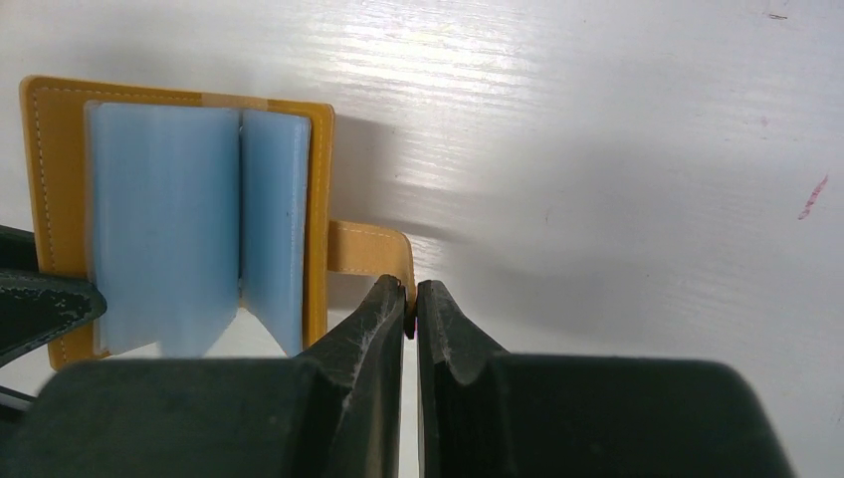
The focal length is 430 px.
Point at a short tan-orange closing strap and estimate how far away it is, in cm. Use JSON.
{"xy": [363, 249], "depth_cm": 16.0}
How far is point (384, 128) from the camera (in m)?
0.186
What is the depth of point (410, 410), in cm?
21.3
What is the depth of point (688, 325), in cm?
17.8
